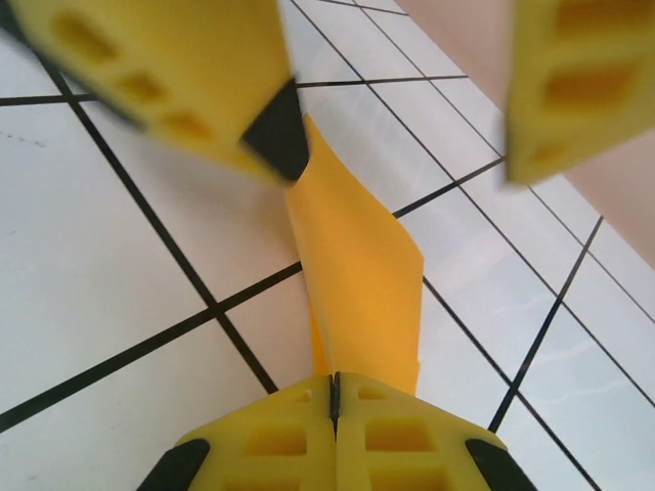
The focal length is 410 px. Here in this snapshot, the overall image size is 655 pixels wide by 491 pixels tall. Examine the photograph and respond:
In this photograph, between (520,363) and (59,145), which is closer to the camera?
(59,145)

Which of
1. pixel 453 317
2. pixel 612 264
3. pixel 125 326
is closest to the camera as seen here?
pixel 125 326

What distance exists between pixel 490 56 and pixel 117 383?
0.474 meters

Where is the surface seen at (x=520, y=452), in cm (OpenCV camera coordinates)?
(8.0, 8.4, 16.6)

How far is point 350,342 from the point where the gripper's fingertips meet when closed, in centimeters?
5.8

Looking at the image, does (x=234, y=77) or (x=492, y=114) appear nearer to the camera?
(x=234, y=77)

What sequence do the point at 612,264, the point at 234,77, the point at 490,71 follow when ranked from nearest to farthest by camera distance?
the point at 234,77 < the point at 612,264 < the point at 490,71

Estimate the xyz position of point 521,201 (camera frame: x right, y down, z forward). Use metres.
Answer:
(0.152, -0.038, 0.315)

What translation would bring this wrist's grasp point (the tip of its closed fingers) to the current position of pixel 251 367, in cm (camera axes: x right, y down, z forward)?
(-2.6, 0.3, 3.5)

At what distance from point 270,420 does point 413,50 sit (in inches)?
15.76

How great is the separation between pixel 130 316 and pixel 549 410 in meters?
0.187

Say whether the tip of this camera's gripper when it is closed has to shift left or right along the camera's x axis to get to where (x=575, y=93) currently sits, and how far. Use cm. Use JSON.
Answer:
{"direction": "right", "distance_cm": 2.9}

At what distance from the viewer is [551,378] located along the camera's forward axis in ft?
0.672

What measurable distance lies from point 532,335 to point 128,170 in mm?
212

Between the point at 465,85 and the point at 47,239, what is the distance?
0.404m

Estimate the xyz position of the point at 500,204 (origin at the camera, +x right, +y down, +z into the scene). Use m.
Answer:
(0.126, -0.033, 0.291)

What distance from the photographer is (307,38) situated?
0.940 ft

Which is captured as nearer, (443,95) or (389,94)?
(389,94)

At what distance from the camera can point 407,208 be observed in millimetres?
227

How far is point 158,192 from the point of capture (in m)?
0.148

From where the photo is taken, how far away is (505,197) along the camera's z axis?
0.303 meters

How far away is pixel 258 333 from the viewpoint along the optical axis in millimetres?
136

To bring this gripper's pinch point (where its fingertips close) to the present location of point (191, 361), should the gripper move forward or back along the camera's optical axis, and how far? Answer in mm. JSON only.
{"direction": "forward", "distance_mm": 27}

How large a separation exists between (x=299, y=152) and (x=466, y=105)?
0.324m

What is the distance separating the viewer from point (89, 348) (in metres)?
0.108

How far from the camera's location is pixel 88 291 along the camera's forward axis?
116 millimetres

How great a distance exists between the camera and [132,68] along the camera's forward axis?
0.065 metres
